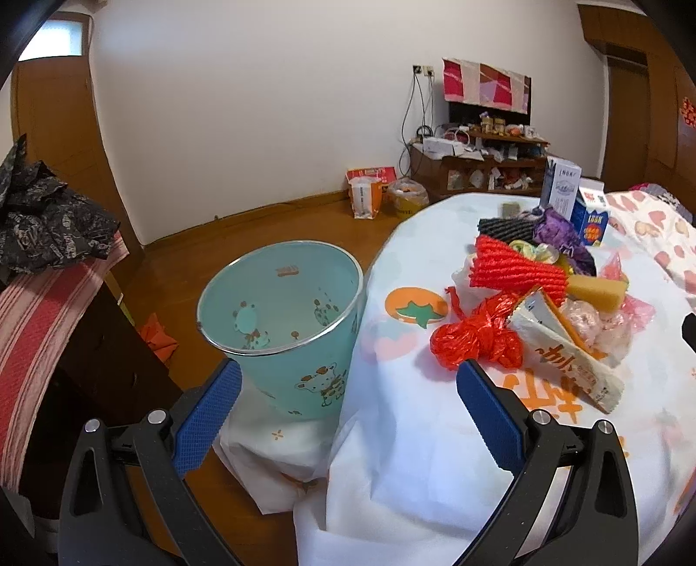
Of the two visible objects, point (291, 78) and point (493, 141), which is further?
point (493, 141)

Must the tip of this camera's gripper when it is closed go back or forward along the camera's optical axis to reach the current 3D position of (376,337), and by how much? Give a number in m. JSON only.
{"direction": "forward", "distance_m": 0.116}

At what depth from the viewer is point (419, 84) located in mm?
1587

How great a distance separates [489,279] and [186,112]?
212.3cm

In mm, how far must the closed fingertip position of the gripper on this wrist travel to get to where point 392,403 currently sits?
94

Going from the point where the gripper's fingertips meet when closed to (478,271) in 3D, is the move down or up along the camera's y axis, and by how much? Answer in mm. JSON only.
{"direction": "up", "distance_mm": 47}

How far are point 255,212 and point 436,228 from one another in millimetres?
1892

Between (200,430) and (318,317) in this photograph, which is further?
(318,317)

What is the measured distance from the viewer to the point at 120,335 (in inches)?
21.64

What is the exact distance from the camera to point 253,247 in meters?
1.684

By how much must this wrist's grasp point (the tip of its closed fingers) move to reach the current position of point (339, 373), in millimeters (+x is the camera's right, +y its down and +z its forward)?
(-11, 82, 217)

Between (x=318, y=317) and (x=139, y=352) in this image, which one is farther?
(x=139, y=352)

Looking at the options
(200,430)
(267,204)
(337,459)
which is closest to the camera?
(200,430)

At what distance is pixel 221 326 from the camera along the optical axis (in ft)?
1.189

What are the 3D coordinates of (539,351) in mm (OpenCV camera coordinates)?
(163, 55, 181)

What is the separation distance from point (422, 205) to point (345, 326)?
1.549m

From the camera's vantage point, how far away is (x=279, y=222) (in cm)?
191.8

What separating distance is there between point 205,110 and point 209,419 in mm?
2089

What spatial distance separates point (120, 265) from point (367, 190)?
1893 millimetres

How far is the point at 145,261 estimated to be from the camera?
1776mm

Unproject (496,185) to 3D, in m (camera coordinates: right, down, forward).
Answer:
(1.171, -0.797, 1.788)

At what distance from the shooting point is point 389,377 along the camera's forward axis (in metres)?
0.211

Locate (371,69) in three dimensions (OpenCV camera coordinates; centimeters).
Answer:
(17.1, -157.1, 147.8)

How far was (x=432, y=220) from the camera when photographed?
0.408 metres

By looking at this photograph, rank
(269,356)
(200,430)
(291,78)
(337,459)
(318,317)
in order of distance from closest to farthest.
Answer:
1. (200,430)
2. (337,459)
3. (269,356)
4. (318,317)
5. (291,78)

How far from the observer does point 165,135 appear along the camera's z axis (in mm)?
1406

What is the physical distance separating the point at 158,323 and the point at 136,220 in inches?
48.87
